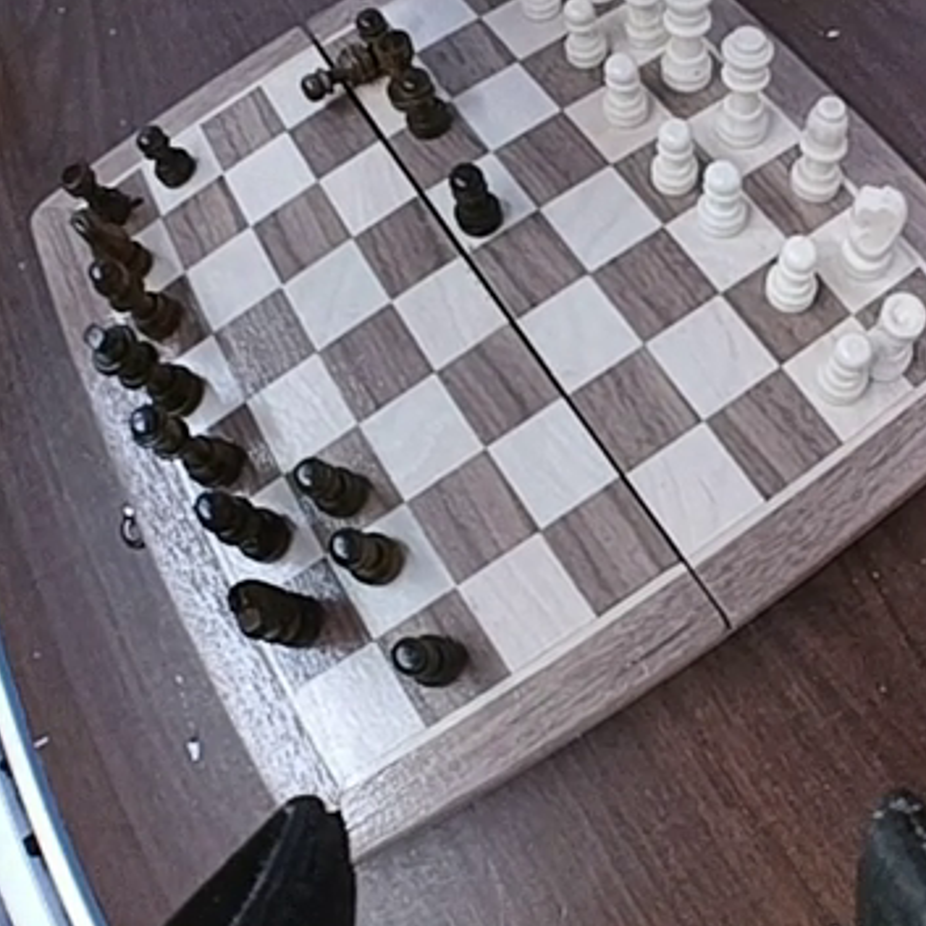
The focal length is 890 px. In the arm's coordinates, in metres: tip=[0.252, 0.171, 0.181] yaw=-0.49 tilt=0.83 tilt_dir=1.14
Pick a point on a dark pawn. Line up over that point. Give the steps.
Dark pawn: pixel (247, 528)
Where the gripper would land: (638, 776)
Offset right in the image ~ -0.108 m
Offset up in the image ~ 0.068 m
Image right, in the arm's axes = (cos(yaw), sin(yaw)) = (cos(-0.49), sin(-0.49)) = (0.882, -0.471)
Image up, in the arm's axes = (-sin(yaw), cos(yaw)) = (0.471, 0.882)
Move = offset right * image right + offset up * image up = -0.108 * (0.882, -0.471) + 0.068 * (0.471, 0.882) = (-0.063, 0.111) m
Goal = tip + move = (0.252, 0.171) + (-0.063, 0.111) = (0.189, 0.282) m
Distance to move = sqrt((-0.063)**2 + 0.111**2) = 0.128 m
Lined up before the move (within 0.02 m)? 0.128 >= 0.02, so no
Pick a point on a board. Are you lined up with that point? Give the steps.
Board: pixel (609, 463)
Where the gripper would land: (638, 776)
Offset right in the image ~ -0.005 m
Offset up in the image ~ 0.092 m
Image right, in the arm's axes = (cos(yaw), sin(yaw)) = (cos(-0.49), sin(-0.49)) = (0.882, -0.471)
Image up, in the arm's axes = (-sin(yaw), cos(yaw)) = (0.471, 0.882)
Move = offset right * image right + offset up * image up = -0.005 * (0.882, -0.471) + 0.092 * (0.471, 0.882) = (0.039, 0.083) m
Goal = tip + move = (0.252, 0.171) + (0.039, 0.083) = (0.291, 0.254) m
Distance to move = sqrt(0.039**2 + 0.083**2) = 0.092 m
Lined up (within 0.02 m)? 0.092 >= 0.02, so no
